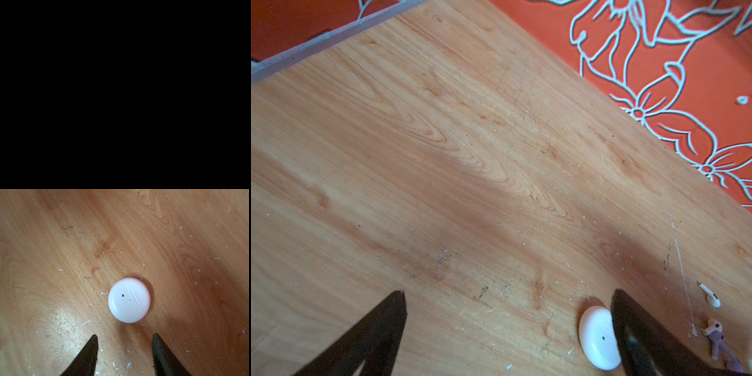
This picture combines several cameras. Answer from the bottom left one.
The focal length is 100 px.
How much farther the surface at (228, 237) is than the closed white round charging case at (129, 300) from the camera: 3.2 cm.
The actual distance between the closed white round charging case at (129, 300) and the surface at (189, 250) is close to 11.1 cm.
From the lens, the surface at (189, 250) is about 14.8 cm away.
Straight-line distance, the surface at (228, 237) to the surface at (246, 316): 10.4 cm.
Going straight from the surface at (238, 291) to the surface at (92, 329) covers 20.1 cm.
